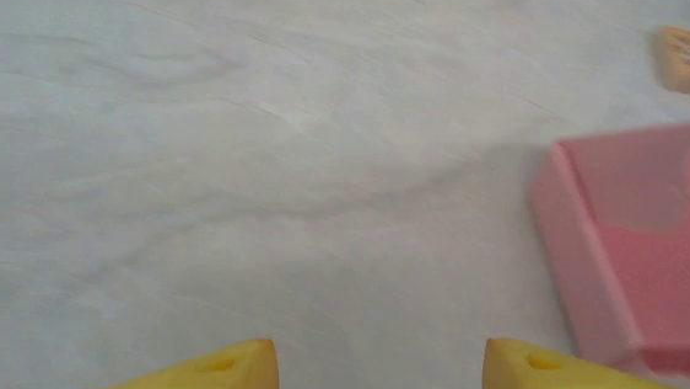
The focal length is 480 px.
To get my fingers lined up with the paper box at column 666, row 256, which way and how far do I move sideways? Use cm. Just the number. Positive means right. +15
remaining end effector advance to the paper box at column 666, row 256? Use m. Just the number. 0.14
